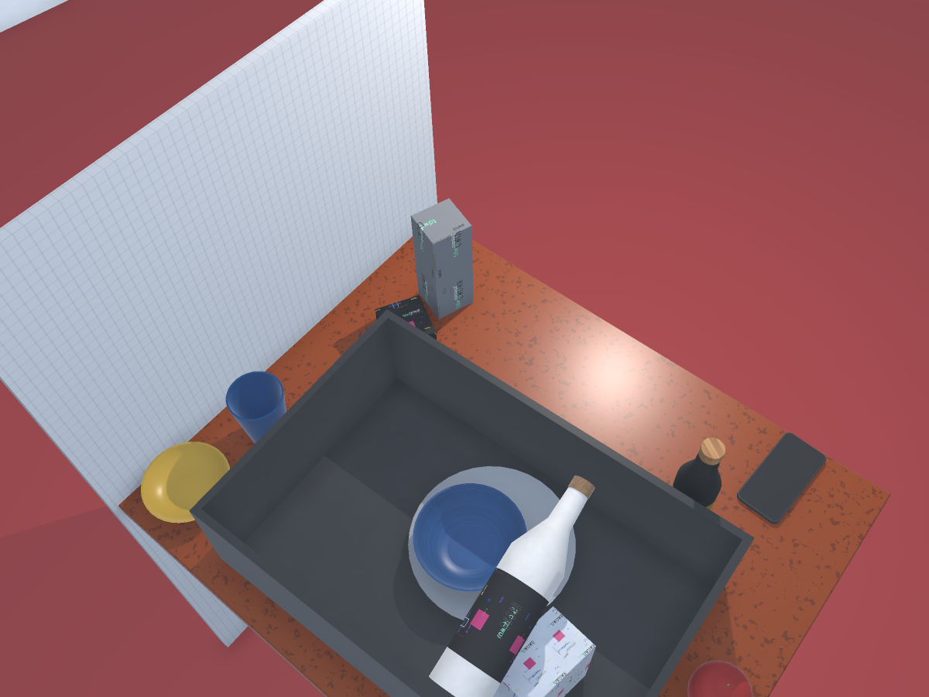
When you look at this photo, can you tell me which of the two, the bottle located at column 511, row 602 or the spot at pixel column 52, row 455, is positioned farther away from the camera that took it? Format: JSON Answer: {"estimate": "spot at pixel column 52, row 455"}
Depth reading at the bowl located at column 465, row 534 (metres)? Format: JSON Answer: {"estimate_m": 1.31}
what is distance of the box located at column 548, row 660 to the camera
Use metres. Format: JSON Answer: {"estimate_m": 1.13}
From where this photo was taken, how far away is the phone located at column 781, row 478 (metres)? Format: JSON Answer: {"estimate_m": 1.36}
